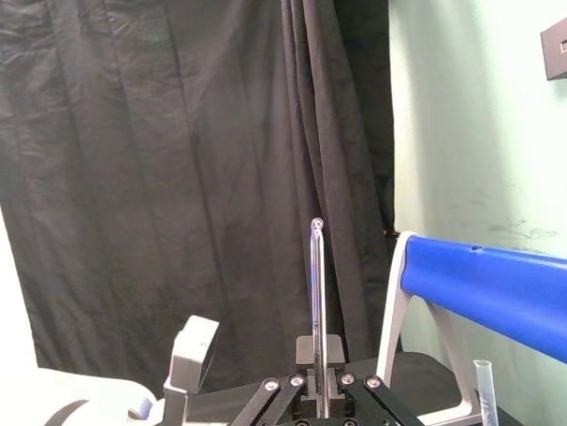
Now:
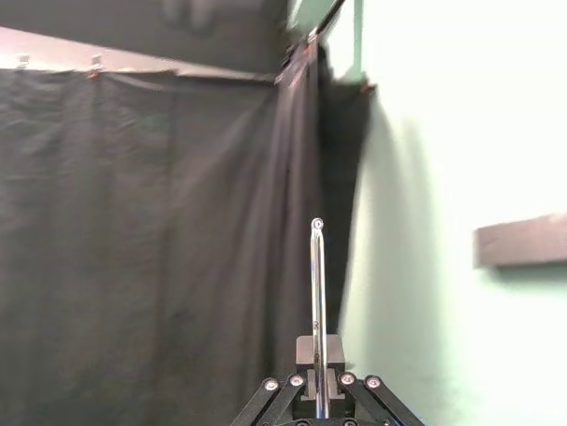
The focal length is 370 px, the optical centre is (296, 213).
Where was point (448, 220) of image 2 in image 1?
[507, 38]
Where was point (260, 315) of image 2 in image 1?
[306, 198]
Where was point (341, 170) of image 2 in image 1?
[366, 24]
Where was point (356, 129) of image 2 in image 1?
out of view
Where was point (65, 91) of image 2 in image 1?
[47, 9]
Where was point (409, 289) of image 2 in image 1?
[466, 139]
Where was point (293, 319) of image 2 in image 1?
[339, 193]
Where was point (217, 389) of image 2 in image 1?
[281, 280]
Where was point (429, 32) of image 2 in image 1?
out of view
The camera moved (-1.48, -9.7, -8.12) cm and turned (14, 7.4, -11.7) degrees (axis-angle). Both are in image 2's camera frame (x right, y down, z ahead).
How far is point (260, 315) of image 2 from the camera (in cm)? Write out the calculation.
Same point in image 1: (306, 198)
Lens distortion: small
Corrected for the turn = (306, 198) rotated by (-14, -7.4, 11.7) degrees = (251, 287)
Disparity in y = 287 - 315 = -28 px
Pixels from centre = 287 - 213 = 74 px
Depth = (focal length · move down - pixels from centre · move ahead) / disparity = (370 · (-9.7) - 74 · (-8.12)) / (-28) = (-3589 - (-600.88)) / (-28) = -2988.12 / (-28) = 106.7 cm
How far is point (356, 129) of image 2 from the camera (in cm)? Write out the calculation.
Same point in image 1: out of view, so can't triangulate
Estimated depth ≈ 138.0 cm
